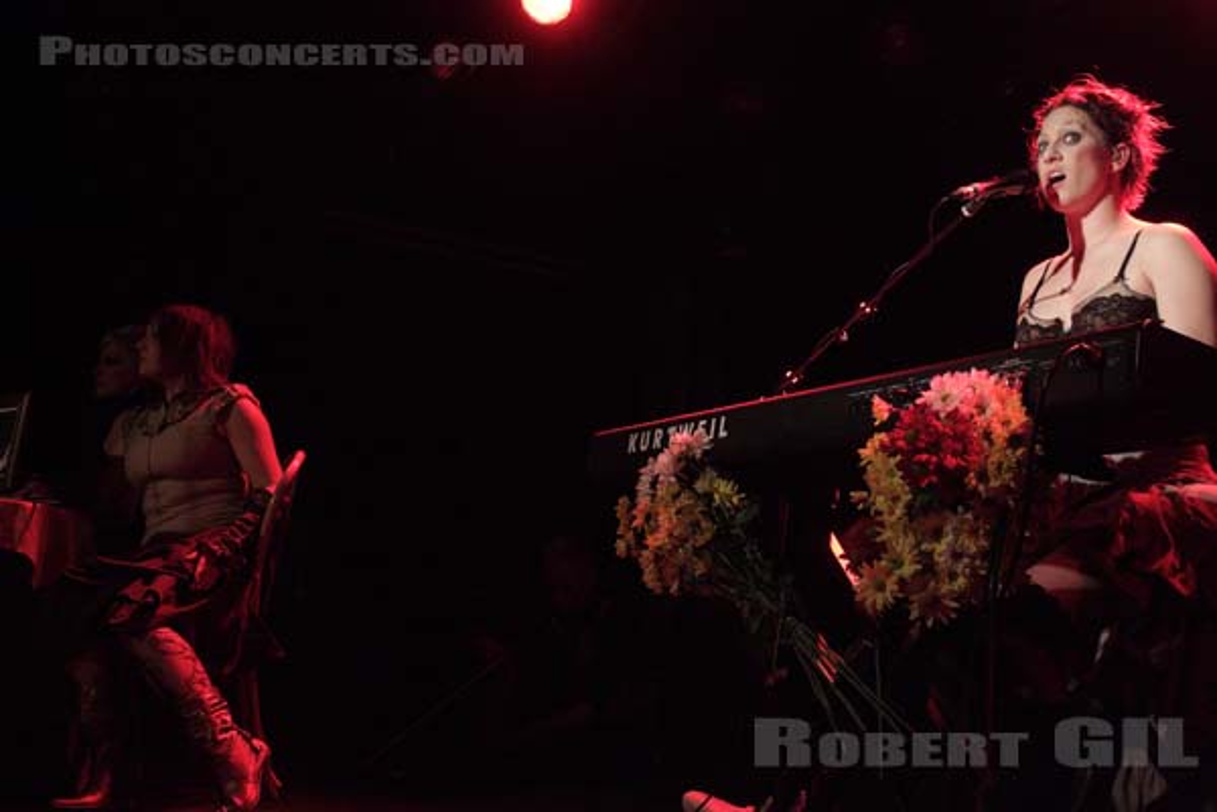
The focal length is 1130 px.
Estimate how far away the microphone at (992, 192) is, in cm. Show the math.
Edges: (950, 202), (1028, 170)
True size across the line of sight ≈ 16.8 cm
Size in pixels = √((1028 - 950)² + (202 - 170)²) = 84 px
Depth = focal length × true size / size in pixels = 1130 × 16.8 / 84 = 226.0 cm
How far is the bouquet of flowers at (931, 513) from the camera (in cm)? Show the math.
Edges: (989, 370), (914, 628)
True size across the line of sight ≈ 40.3 cm
Size in pixels = √((989 - 914)² + (628 - 370)²) = 269 px
Depth = focal length × true size / size in pixels = 1130 × 40.3 / 269 = 169.3 cm
